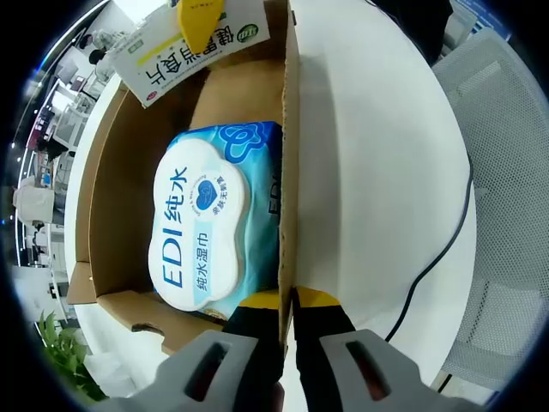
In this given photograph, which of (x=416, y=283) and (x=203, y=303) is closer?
(x=203, y=303)

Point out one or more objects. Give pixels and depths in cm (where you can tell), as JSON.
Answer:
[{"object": "white EDI lid", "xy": [206, 223], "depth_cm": 8.9}, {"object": "black cable", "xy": [442, 255]}, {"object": "mesh chair", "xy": [506, 172]}]

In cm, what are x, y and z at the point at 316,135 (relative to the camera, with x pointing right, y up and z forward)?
(2.7, 6.4, 14.9)

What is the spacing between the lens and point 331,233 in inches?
5.40

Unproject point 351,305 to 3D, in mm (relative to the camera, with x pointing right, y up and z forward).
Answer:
(54, -80, 126)

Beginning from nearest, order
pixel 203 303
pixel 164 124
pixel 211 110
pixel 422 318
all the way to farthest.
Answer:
pixel 203 303
pixel 422 318
pixel 164 124
pixel 211 110

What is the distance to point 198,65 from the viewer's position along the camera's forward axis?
0.282ft

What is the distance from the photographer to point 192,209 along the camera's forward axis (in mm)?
91

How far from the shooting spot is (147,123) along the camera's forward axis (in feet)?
0.41

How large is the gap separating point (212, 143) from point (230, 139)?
0.040ft

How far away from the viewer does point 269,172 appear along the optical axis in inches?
3.98

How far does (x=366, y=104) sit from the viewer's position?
0.476 feet

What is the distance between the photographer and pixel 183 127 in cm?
17.3

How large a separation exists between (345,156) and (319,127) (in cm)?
3.6

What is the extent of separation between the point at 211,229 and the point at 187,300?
49 millimetres

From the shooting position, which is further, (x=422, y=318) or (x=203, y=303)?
(x=422, y=318)

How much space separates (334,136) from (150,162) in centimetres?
17.7

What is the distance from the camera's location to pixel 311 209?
142mm
